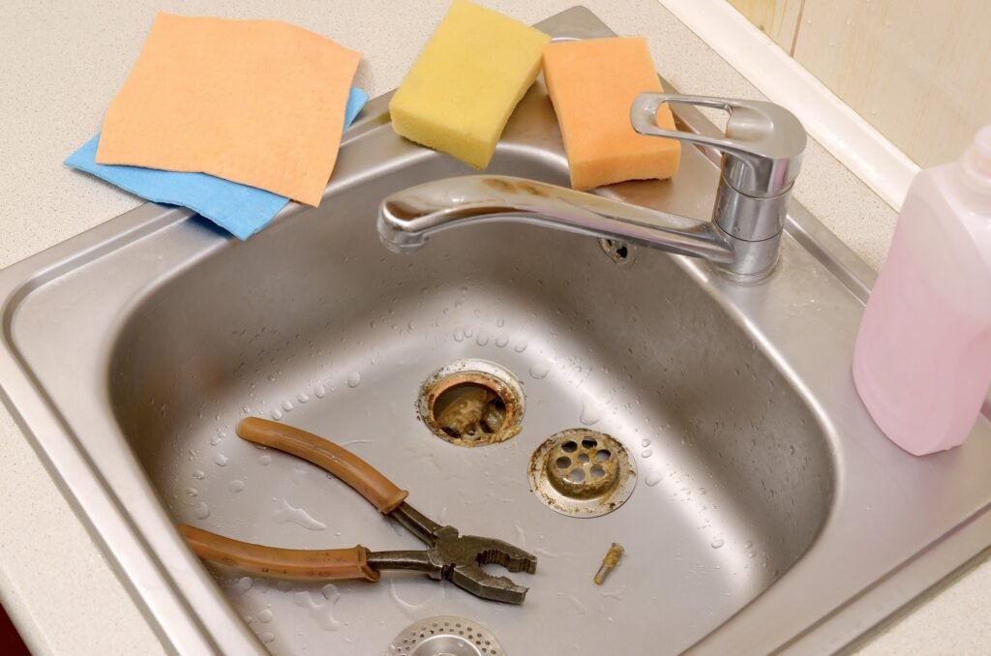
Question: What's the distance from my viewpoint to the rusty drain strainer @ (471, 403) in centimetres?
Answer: 103.1

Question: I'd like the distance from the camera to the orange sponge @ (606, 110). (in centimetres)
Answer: 93.9

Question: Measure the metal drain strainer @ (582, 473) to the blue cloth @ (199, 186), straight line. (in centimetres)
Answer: 28.6

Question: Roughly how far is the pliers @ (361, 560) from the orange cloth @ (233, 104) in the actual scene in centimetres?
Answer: 28.7

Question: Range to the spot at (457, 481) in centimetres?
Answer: 98.4

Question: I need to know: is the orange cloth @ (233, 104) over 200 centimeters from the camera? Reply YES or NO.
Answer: NO

